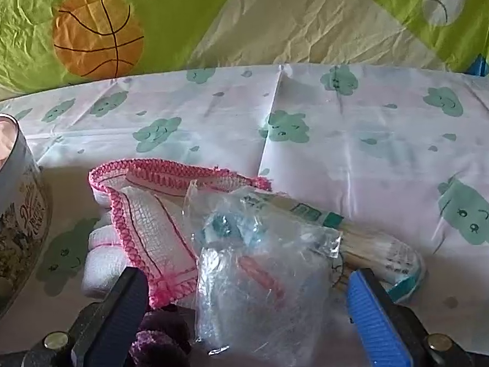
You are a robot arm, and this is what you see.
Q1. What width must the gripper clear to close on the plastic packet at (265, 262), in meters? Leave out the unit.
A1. 0.049

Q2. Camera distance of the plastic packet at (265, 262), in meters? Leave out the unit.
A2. 0.119

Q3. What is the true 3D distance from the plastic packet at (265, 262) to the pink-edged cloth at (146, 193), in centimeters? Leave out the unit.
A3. 8.1

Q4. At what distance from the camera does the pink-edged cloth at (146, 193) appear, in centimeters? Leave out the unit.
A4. 17.0

